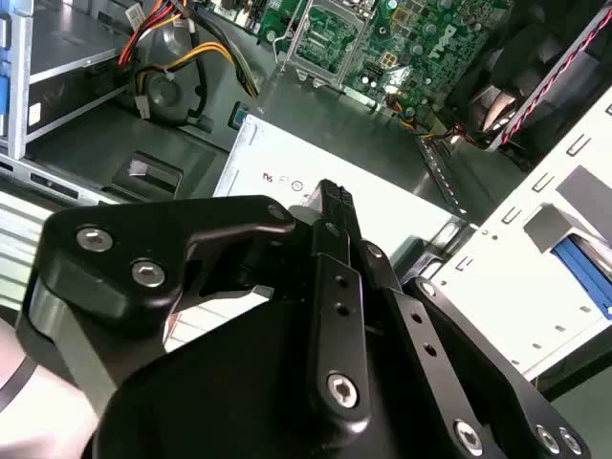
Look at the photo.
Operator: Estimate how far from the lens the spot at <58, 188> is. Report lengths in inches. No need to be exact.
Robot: 8 in.
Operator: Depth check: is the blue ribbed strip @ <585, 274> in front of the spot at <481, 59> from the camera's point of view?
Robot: No.
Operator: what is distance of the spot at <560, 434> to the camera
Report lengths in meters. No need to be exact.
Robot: 0.08 m.
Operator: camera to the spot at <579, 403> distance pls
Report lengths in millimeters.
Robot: 1729 mm.
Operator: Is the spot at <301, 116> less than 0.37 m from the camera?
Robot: Yes.
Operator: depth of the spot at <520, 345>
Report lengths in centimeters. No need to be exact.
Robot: 50 cm.
